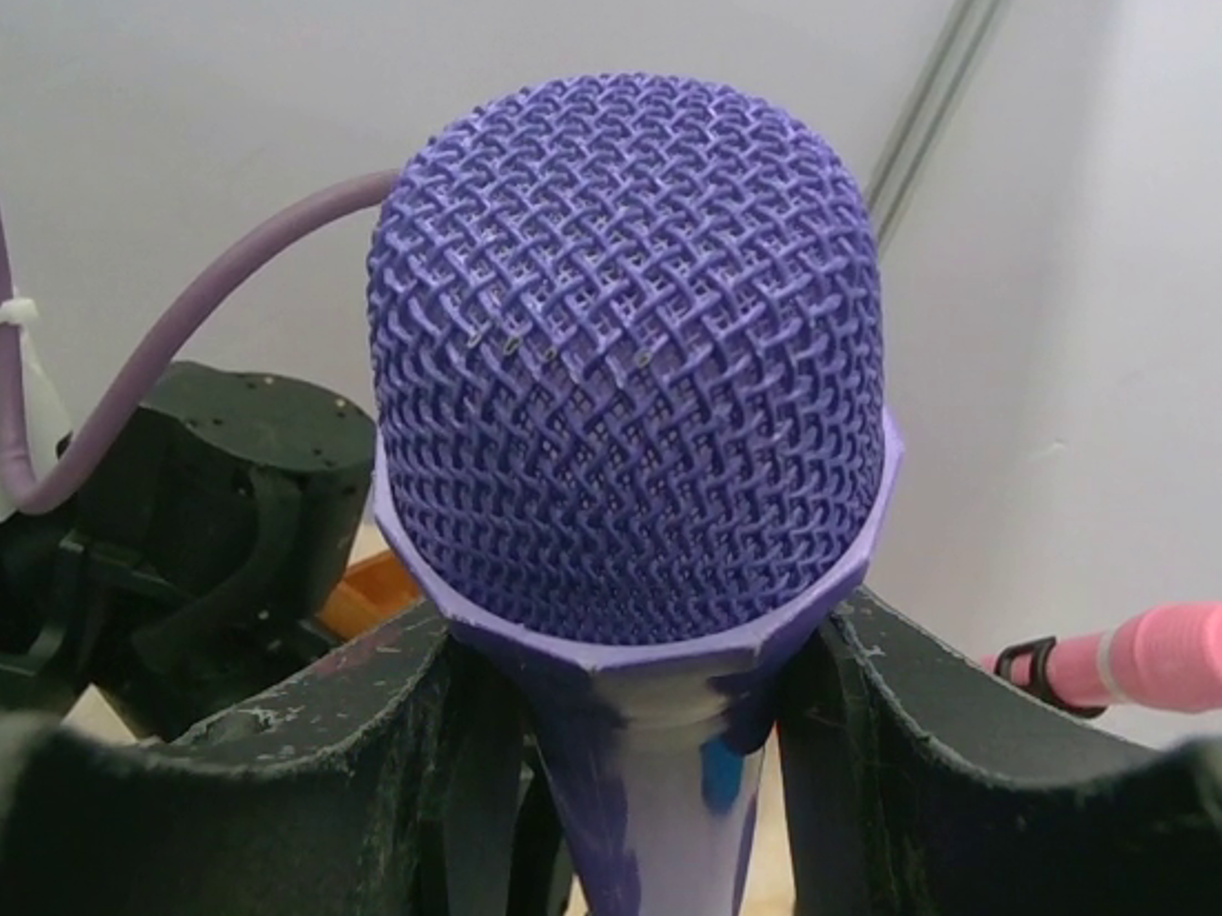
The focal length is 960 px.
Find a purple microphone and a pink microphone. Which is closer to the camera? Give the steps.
Purple microphone: at (639, 440), depth ≈ 7.9 cm
Pink microphone: at (1189, 659), depth ≈ 38.1 cm
Comparison: 7.9 < 38.1
Answer: purple microphone
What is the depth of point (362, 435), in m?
0.279
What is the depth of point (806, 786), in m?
0.101
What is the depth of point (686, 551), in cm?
8.4
